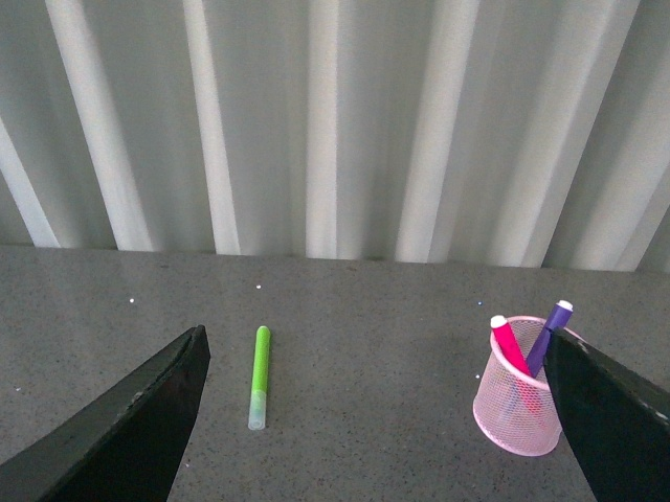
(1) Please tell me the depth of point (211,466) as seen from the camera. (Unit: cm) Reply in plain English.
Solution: Point (211,466) appears at a camera distance of 36.4 cm.
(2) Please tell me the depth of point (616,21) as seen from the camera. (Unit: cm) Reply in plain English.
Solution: Point (616,21) appears at a camera distance of 47.9 cm.
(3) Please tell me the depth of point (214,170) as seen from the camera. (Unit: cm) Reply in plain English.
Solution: Point (214,170) appears at a camera distance of 58.0 cm.
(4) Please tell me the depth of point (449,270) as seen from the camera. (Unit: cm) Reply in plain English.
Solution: Point (449,270) appears at a camera distance of 66.1 cm.
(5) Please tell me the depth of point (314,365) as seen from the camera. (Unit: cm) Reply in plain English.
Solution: Point (314,365) appears at a camera distance of 47.1 cm.
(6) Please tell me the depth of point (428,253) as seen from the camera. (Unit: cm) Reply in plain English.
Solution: Point (428,253) appears at a camera distance of 66.2 cm.
